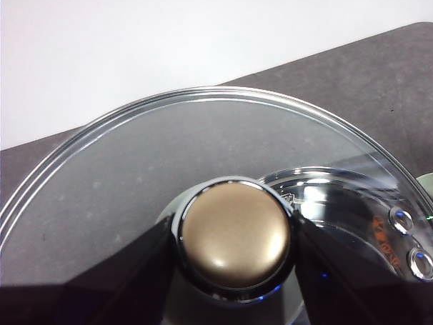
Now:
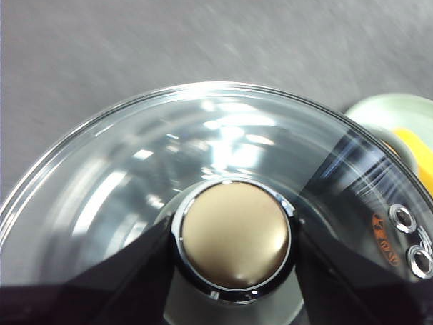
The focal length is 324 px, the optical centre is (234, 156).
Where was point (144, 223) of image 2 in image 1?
hidden
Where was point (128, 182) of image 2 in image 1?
hidden
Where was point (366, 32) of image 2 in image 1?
[423, 124]
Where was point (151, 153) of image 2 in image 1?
hidden
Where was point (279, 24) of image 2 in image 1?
[348, 121]
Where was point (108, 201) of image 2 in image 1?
hidden
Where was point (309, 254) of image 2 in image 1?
on the gripper
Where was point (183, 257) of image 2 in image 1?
moved
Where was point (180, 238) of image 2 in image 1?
moved
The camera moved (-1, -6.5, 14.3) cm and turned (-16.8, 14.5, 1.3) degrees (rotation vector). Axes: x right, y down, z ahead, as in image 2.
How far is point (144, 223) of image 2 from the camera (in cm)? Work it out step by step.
Same point in image 1: hidden, so can't triangulate
Estimated depth ≈ 21.0 cm
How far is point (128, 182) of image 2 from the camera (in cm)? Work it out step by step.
Same point in image 1: hidden, so can't triangulate
Estimated depth ≈ 20.6 cm
